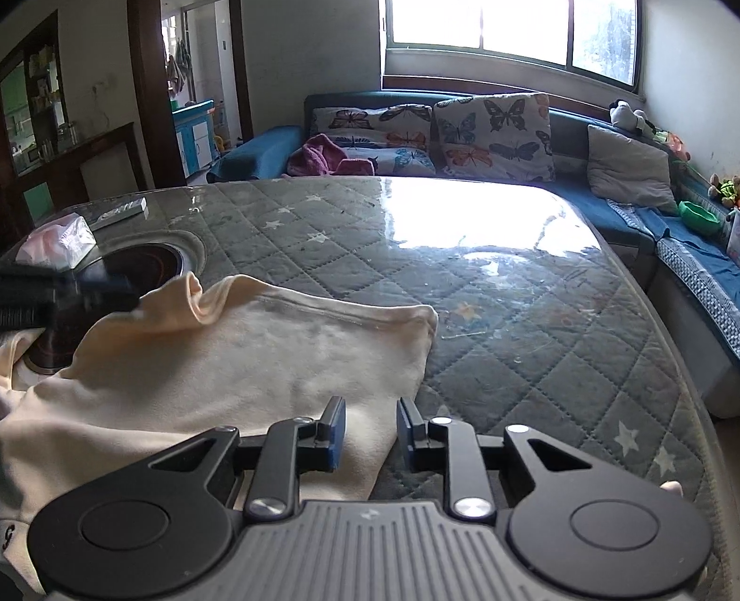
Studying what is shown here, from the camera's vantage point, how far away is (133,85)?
5.373ft

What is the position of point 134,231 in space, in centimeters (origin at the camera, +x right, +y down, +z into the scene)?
(-36.7, -11.3, 45.1)

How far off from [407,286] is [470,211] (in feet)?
0.646

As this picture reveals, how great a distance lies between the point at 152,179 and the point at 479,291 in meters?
2.624

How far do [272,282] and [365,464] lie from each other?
199mm

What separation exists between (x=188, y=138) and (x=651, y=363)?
11.098 feet

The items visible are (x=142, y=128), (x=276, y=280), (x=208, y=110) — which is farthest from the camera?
(x=208, y=110)

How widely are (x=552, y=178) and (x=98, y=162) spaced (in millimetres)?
3021

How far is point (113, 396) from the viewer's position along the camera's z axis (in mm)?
207

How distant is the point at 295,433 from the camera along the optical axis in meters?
0.088

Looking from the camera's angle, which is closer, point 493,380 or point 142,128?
point 493,380

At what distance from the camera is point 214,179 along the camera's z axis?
1.207 meters

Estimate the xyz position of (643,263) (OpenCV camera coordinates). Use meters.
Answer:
(1.214, -0.185, 1.201)

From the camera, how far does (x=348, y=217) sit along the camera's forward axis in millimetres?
425

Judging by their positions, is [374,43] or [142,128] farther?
[142,128]

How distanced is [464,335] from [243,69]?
2132 mm

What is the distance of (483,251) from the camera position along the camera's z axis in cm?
35.8

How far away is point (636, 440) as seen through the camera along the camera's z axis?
6.76 inches

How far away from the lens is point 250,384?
221 mm

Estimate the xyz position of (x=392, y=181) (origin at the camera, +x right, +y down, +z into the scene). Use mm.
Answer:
(35, -188, 531)

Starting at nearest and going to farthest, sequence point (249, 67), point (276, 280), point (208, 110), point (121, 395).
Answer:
point (121, 395), point (276, 280), point (249, 67), point (208, 110)

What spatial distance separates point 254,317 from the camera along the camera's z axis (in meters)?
0.275

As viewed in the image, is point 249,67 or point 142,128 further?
point 142,128
